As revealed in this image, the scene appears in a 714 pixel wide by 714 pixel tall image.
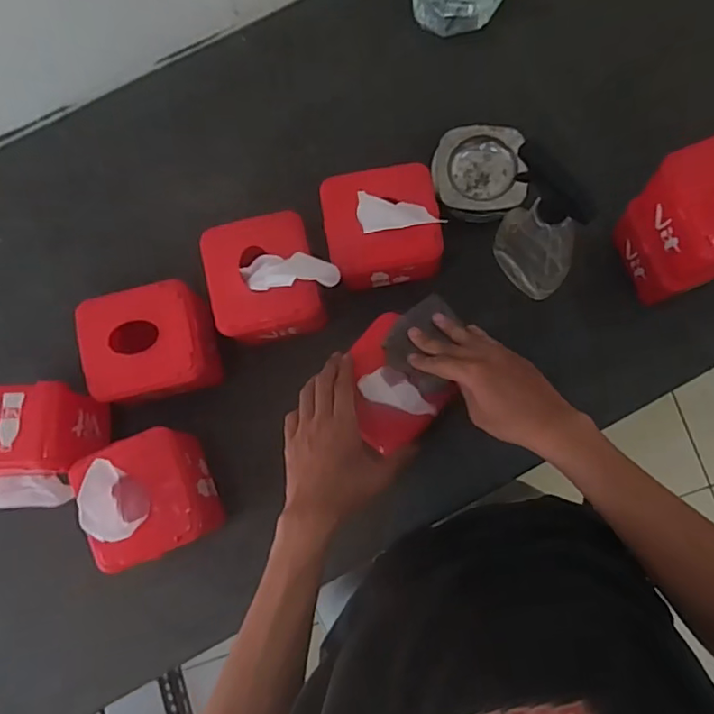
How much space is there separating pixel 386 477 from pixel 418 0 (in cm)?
61.5

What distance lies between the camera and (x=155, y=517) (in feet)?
1.923

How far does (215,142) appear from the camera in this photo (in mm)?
757

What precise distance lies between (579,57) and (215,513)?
2.512 feet

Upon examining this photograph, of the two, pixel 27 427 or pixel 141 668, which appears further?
pixel 141 668

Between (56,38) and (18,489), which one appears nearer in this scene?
(18,489)

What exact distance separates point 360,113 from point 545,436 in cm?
48.9

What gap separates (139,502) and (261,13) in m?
0.647

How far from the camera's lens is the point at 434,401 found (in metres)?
0.585

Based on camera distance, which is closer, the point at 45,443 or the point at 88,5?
the point at 45,443

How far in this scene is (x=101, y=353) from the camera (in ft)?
2.034

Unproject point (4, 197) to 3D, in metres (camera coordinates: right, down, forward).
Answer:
(-0.455, -0.205, 0.788)

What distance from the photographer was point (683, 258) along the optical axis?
1.710 feet

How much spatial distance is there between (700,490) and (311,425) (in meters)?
1.200

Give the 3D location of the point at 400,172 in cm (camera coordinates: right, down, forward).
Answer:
(5.2, -20.6, 62.5)

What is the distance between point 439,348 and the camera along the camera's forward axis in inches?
21.87

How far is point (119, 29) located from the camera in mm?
758

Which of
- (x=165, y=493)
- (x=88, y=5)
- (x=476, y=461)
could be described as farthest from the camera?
(x=88, y=5)

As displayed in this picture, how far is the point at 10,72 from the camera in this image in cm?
75.5

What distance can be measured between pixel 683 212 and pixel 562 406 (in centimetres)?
22.6

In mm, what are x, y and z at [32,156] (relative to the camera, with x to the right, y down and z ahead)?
(-408, -253, 767)

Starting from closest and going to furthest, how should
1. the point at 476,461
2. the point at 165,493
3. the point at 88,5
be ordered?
the point at 165,493
the point at 476,461
the point at 88,5

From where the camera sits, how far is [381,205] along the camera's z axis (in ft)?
1.861
